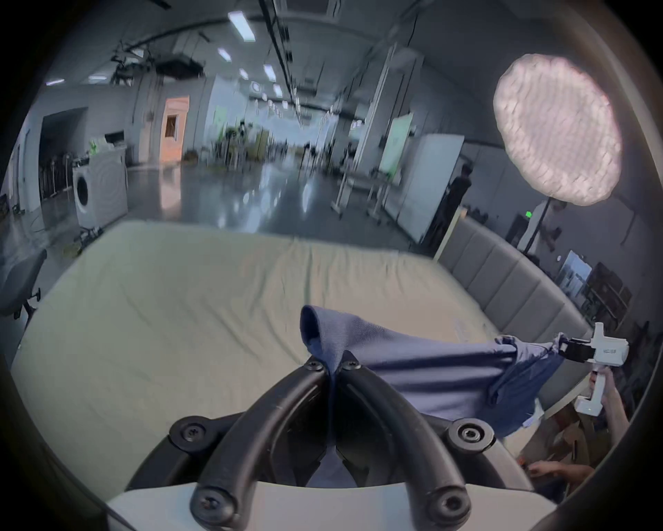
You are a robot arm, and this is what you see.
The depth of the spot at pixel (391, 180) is 339 cm.
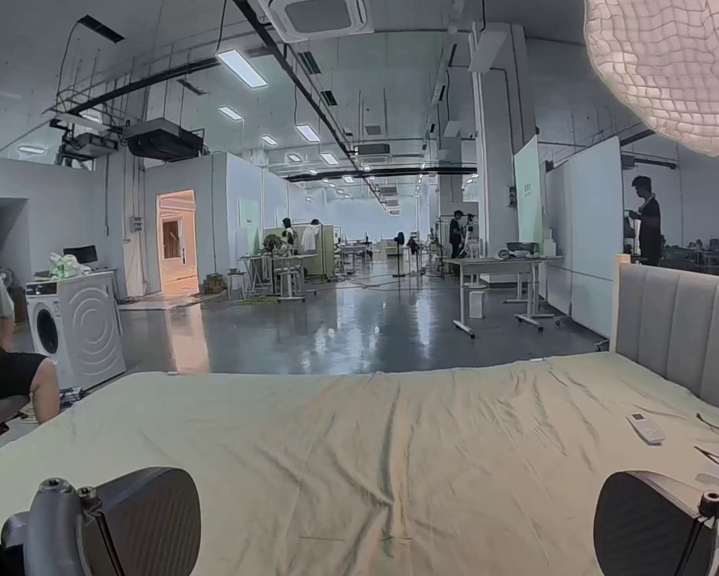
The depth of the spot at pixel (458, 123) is 674 cm.
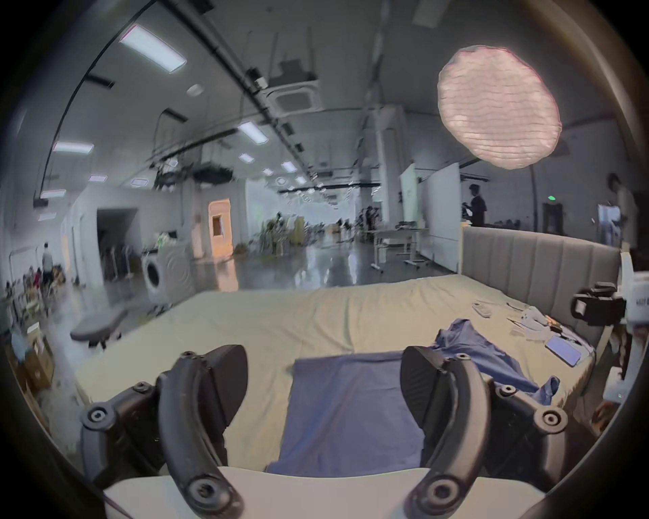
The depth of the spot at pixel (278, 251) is 612 cm.
